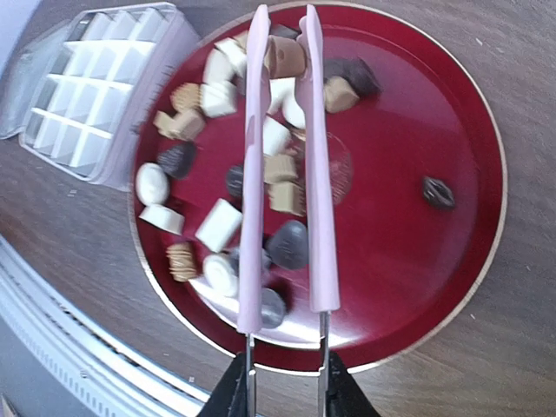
- Which direction along the image's vertical axis must the gripper shift to point at the chocolate at pixel (176, 161)?
(A) up (B) down
- (A)
- After going 320 mm forward, am I still short of the chocolate at pixel (176, 161)?
(A) No (B) Yes
- (A)
- Tell me which way, left or right, the TCP should go for the chocolate at pixel (176, 161).
(A) right (B) left
- (B)
- remaining fingertip advance to the red plate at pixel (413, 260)?
(A) 407 mm (B) 106 mm (C) 207 mm (D) 54 mm
- (B)
- On which side, left or right, of the fingers is the red plate?
(A) right (B) left
- (A)
